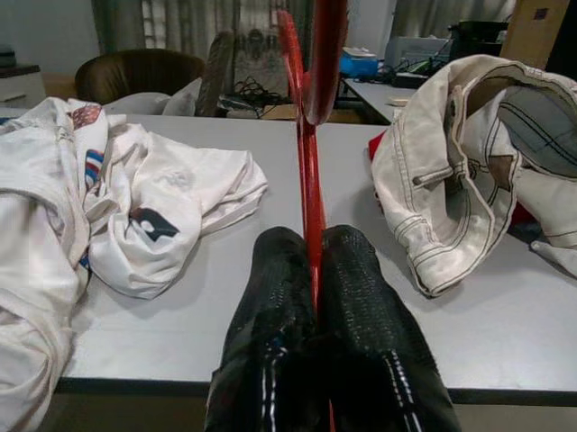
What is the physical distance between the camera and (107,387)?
9.21 inches

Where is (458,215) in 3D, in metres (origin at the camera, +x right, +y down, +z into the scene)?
(0.173, 0.003, 0.373)

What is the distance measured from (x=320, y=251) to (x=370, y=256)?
0.46 inches

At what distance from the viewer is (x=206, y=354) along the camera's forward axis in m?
0.257

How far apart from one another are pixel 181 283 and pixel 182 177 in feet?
0.454

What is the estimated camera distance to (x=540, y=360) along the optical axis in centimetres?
26.7

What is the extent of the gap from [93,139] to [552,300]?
46.6 centimetres

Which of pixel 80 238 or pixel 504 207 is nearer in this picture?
pixel 80 238

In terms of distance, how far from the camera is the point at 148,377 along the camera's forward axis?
0.778 feet

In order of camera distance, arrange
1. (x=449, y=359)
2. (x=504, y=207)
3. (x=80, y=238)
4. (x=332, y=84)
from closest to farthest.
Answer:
(x=332, y=84) < (x=449, y=359) < (x=80, y=238) < (x=504, y=207)

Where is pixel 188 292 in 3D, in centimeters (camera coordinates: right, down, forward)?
(-8.5, 6.8, 31.0)

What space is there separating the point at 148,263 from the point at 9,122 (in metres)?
0.252

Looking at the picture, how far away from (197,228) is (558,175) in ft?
1.242

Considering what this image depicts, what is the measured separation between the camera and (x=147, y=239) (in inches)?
11.93

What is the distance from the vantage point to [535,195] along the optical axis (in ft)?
1.248

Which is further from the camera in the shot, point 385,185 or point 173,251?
point 385,185

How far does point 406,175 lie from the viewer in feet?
1.159

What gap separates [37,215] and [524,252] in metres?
0.463

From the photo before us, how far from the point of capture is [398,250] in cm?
37.8

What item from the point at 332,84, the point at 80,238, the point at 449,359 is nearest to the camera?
the point at 332,84

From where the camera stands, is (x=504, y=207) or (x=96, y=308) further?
(x=504, y=207)

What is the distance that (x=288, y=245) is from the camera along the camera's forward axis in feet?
0.264

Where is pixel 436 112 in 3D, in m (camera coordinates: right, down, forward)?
(0.147, -0.100, 0.364)
